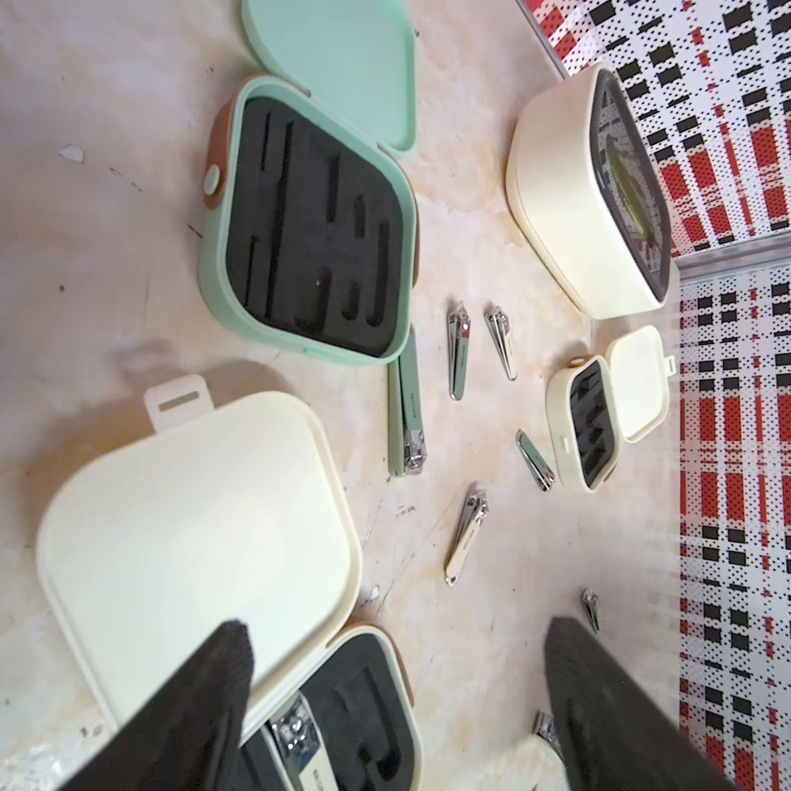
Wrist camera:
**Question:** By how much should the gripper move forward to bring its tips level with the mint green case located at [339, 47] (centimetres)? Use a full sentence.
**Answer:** Projected onto the approach axis, the distance from the fingertips to the mint green case located at [339, 47] comes to 21.9 centimetres.

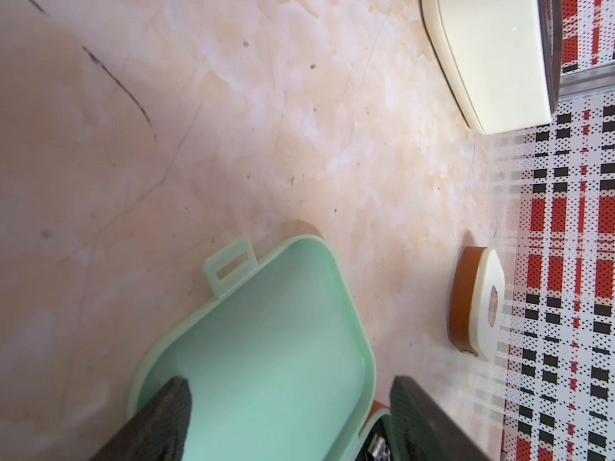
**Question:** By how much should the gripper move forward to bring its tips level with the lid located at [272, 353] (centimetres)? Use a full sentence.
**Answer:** Projected onto the approach axis, the distance from the fingertips to the lid located at [272, 353] comes to 2.8 centimetres.

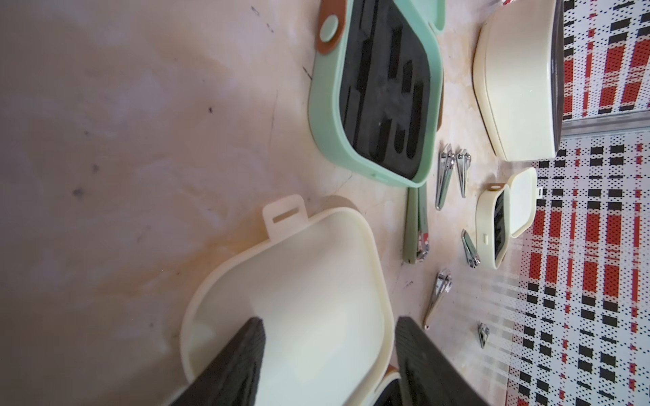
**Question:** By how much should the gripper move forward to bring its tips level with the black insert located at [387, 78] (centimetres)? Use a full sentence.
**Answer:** Projected onto the approach axis, the distance from the fingertips to the black insert located at [387, 78] comes to 9.9 centimetres.

